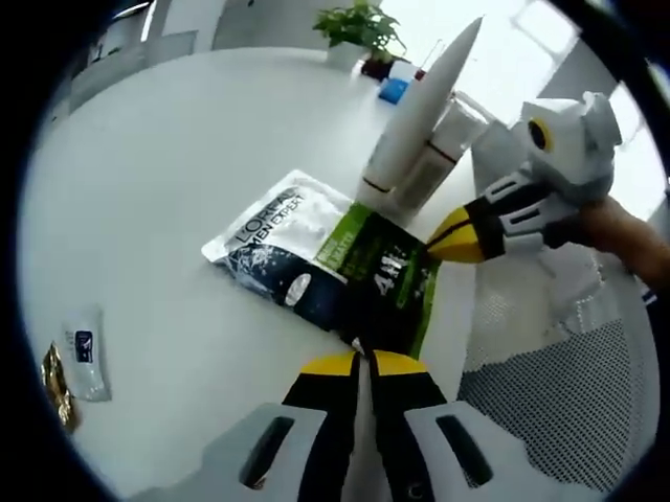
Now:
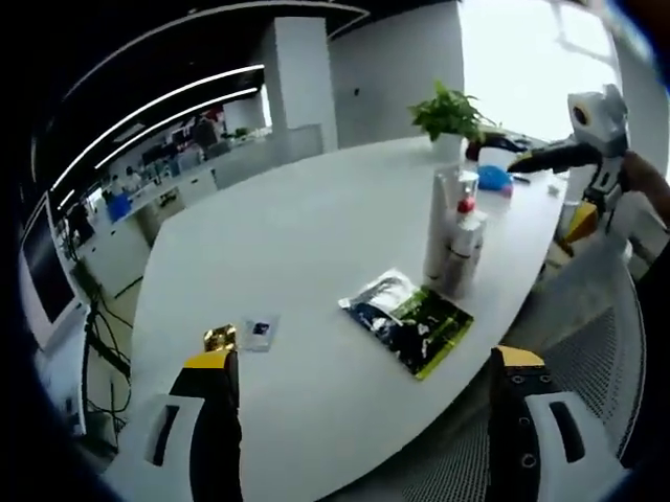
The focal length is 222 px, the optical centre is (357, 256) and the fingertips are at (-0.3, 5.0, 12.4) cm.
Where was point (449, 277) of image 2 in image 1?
[413, 189]
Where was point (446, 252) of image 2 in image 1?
[419, 152]
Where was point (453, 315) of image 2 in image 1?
[414, 250]
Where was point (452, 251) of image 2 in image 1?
[436, 150]
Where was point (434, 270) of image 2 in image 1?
[392, 177]
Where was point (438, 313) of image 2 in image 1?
[393, 250]
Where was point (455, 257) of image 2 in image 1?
[437, 160]
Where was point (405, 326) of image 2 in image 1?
[354, 284]
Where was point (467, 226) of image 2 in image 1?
[468, 114]
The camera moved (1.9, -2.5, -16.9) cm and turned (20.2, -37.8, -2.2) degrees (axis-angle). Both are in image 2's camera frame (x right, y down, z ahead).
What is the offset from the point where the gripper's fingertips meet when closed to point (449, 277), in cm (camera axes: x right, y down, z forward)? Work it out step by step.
In image 1: (413, 189)
Lens distortion: small
With the camera's turn undone = (413, 189) rotated by (-20.2, 37.8, 2.2) degrees = (633, 266)
Shift in x = 633 − 449 = 184 px
Pixels from centre = 633 − 357 = 276 px
Depth = (focal length × move right − pixels from centre × move ahead) ÷ shift = (222 × 1.9 − 276 × (-16.9)) ÷ 184 = (421.8 − (-4664.4)) ÷ 184 = 5086.2 ÷ 184 = 27.6 cm
Right of the camera ≈ 12.3 cm
Down from the camera ≈ 2.8 cm
From the fingertips = (right, down, depth) − fingertips = (12.3, 2.8, 27.6) − (-0.3, 5.0, 12.4) = (12.6, -2.2, 15.2) cm
Is that point where the fingertips would close? no
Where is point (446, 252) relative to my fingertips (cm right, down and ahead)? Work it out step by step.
In image 1: (419, 152)
Lens distortion: significant, but it mostly cancels in the depth
With the camera's turn undone = (419, 152) rotated by (-20.2, 37.8, 2.2) degrees = (634, 216)
Shift in x = 634 − 446 = 188 px
Pixels from centre = 634 − 357 = 277 px
Depth = (focal length × move right − pixels from centre × move ahead) ÷ shift = (222 × 1.9 − 277 × (-16.9)) ÷ 188 = (421.8 − (-4681.3)) ÷ 188 = 5103.1 ÷ 188 = 27.1 cm
Right of the camera ≈ 11.6 cm
Down from the camera ≈ -0.6 cm
From the fingertips = (right, down, depth) − fingertips = (11.6, -0.6, 27.1) − (-0.3, 5.0, 12.4) = (11.9, -5.6, 14.7) cm
Is that point where the fingertips would close? no
